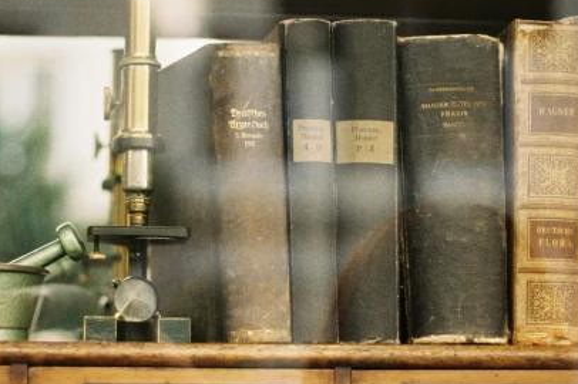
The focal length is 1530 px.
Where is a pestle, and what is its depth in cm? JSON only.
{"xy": [56, 248], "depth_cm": 120.1}
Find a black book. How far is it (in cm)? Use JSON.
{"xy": [366, 178], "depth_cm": 113.7}
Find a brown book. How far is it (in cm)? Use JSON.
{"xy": [548, 175], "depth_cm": 114.0}
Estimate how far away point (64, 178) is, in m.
1.362
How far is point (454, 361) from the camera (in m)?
1.071
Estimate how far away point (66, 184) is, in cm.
136.3
